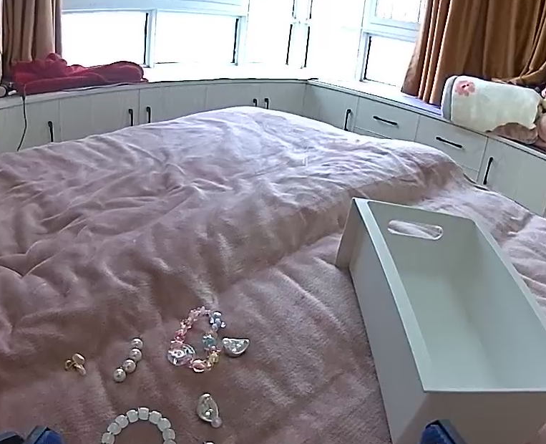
Operator: Compute the depth of the point at [376, 175] in camera coordinates.
Robot: 2.8 ft
Operator: Compute the depth of the point at [384, 425] in camera coordinates.
Robot: 1.2 ft
Operator: Compute the depth of the point at [4, 66] in camera coordinates.
Robot: 5.0 ft
Operator: Compute the depth of the point at [454, 108] in camera coordinates.
Robot: 6.1 ft
Operator: Compute the depth of the point at [54, 82] in camera coordinates.
Robot: 5.0 ft
Operator: Compute the depth of the point at [32, 278] in camera coordinates.
Robot: 1.5 ft
Operator: Measure how far the point at [54, 82] and the point at [4, 66] are from each other.
Robot: 1.0 ft
